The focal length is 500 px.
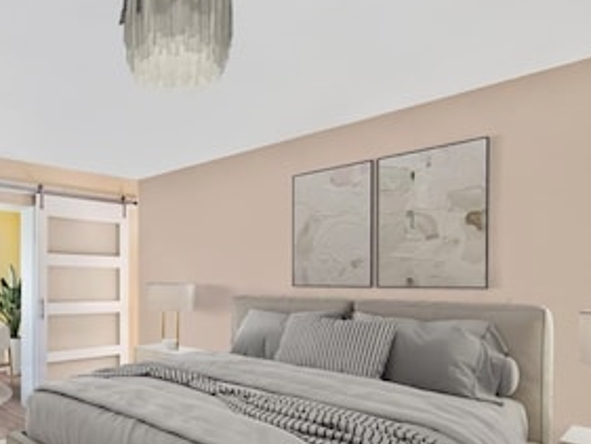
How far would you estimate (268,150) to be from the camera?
4.35 meters

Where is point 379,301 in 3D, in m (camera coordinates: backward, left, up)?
(-3.52, -0.48, -0.54)

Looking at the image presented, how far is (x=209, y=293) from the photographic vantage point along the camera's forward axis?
4555mm

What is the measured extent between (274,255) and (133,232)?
2.09m

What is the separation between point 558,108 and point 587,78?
164mm

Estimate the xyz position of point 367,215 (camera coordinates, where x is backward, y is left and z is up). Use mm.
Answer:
(-3748, -415, 17)

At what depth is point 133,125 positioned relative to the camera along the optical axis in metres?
3.59

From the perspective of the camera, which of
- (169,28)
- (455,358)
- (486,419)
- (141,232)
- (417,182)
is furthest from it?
(141,232)

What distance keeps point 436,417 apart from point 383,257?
5.39ft

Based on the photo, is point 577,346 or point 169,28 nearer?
point 169,28

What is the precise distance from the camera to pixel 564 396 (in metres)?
3.06

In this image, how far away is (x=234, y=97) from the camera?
3.27 metres

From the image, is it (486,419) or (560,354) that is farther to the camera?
(560,354)

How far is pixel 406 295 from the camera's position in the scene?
3545 mm

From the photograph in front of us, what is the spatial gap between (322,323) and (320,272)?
2.19ft

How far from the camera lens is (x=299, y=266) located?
3998 millimetres

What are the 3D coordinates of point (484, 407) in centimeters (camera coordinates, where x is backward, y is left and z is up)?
(-253, -80, -86)

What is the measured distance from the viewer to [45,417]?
2126 mm

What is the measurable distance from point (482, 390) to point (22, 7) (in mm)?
2861

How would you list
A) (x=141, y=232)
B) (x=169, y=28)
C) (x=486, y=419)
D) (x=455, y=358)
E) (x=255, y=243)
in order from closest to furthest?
1. (x=169, y=28)
2. (x=486, y=419)
3. (x=455, y=358)
4. (x=255, y=243)
5. (x=141, y=232)

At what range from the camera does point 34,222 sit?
4.43 m

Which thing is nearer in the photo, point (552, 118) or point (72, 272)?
point (552, 118)

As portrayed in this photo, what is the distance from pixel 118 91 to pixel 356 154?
1.72m
